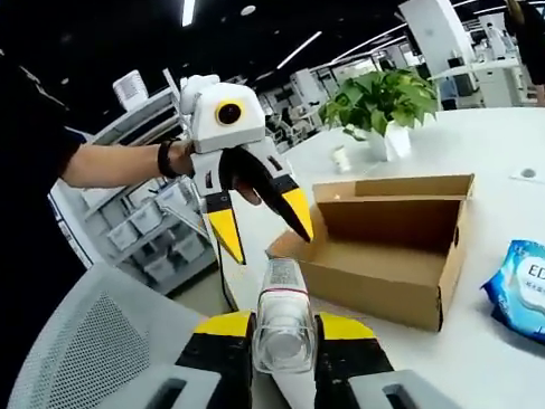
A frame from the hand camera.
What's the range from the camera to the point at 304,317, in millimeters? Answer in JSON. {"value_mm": 98}
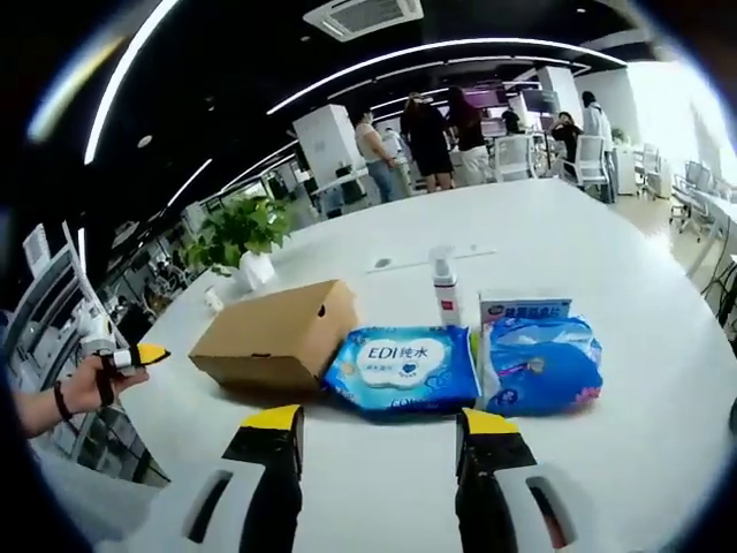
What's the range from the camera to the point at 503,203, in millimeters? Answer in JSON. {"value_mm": 666}
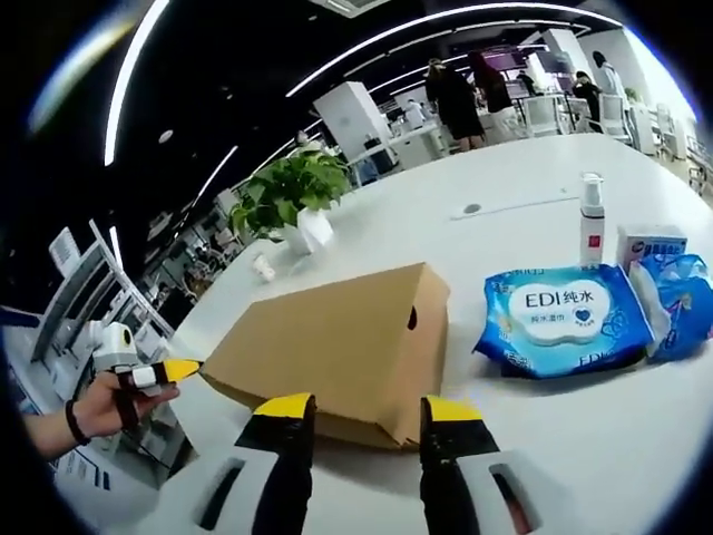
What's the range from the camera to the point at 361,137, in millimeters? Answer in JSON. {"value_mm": 4543}
